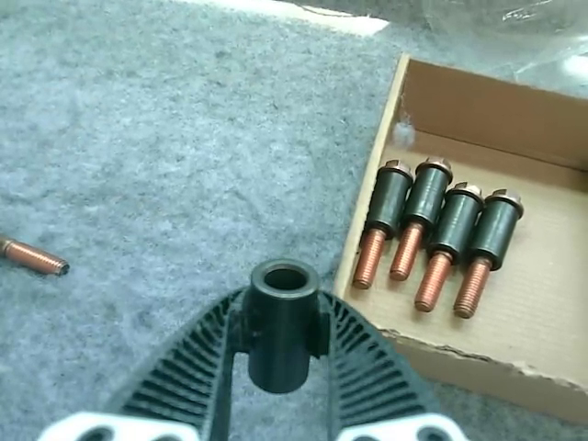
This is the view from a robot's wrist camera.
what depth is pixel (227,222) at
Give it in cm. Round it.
22 cm
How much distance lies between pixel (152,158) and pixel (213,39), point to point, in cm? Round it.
12 cm
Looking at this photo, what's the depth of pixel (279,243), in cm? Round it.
22 cm
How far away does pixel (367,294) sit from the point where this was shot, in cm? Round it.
20 cm
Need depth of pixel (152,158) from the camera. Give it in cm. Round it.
24 cm
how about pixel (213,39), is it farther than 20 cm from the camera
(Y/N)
Y
